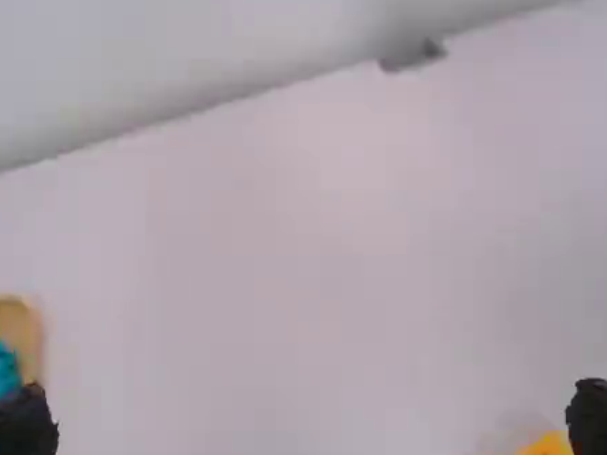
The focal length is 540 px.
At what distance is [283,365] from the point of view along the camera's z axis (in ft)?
1.073

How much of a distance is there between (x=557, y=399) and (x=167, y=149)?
361 mm

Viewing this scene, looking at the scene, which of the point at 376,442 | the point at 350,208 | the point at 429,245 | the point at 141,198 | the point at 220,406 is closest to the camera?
the point at 376,442

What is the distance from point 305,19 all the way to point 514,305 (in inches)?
12.62

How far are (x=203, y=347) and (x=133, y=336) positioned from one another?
0.050 meters

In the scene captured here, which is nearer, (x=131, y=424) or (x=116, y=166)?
(x=131, y=424)

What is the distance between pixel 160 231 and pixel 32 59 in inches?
7.50

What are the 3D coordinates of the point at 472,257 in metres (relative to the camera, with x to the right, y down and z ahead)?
(0.114, 0.020, 0.359)

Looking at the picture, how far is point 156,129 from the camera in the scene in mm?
502

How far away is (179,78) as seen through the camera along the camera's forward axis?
0.499 m

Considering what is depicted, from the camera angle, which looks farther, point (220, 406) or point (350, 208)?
point (350, 208)

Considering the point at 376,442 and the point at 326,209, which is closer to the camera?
the point at 376,442

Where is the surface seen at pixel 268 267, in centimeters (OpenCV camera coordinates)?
(-2.4, 2.8, 37.7)

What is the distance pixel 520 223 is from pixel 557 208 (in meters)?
0.031

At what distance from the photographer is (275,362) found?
32.8 centimetres

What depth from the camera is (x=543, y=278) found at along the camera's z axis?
342 millimetres

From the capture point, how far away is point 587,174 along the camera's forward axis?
0.393 m

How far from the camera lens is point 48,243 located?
421 millimetres

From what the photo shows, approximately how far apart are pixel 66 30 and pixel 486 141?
35.8 cm

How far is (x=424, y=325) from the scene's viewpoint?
1.086 ft

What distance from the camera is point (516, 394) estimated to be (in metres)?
0.296

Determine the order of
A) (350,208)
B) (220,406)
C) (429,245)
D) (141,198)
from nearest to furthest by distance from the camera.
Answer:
(220,406)
(429,245)
(350,208)
(141,198)

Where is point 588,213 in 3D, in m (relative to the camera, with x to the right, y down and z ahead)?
(0.199, -0.010, 0.369)
